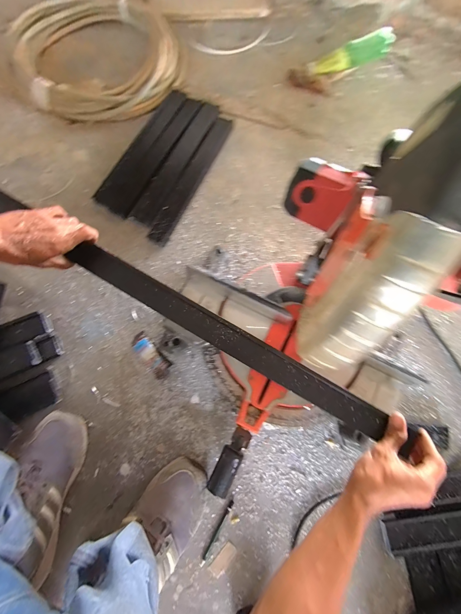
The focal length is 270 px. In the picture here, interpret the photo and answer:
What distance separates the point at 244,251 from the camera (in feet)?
1.989

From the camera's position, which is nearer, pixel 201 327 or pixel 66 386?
pixel 201 327

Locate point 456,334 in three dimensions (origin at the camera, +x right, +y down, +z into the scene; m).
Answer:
(0.480, 0.058, 0.564)

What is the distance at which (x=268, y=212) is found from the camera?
25.07 inches

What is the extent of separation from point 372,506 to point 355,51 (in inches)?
37.96

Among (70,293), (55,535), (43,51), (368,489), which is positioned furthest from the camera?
(43,51)

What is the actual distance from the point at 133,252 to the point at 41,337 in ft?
0.843

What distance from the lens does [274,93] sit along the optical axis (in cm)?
71.0

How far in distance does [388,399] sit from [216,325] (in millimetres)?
321

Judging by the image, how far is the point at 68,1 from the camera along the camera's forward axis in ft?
2.433

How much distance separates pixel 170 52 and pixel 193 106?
0.161 metres

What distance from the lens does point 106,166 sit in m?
0.653

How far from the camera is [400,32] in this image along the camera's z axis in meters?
0.747

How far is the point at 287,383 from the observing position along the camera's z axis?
412 mm

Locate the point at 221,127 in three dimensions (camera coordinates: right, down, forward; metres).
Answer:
(-0.022, -0.458, 0.675)

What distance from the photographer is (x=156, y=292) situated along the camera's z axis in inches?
17.22

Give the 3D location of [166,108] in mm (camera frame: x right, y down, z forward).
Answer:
(-166, -513, 685)

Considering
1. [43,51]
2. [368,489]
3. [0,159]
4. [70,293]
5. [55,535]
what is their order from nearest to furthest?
[368,489] → [55,535] → [70,293] → [0,159] → [43,51]

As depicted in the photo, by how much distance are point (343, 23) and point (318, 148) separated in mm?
431

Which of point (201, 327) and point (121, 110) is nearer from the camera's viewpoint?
point (201, 327)

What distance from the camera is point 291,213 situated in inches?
17.41

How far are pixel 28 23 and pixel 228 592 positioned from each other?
1346 millimetres

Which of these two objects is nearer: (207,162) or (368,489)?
(368,489)
